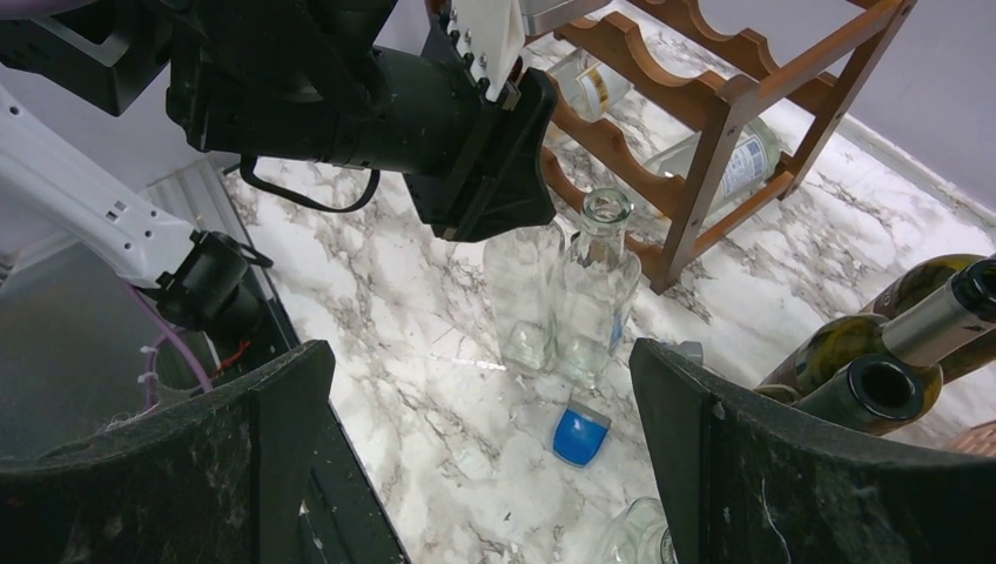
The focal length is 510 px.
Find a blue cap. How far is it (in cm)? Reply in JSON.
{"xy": [580, 432], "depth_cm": 47.2}
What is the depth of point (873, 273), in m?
0.552
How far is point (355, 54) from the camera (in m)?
0.166
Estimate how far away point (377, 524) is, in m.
0.471
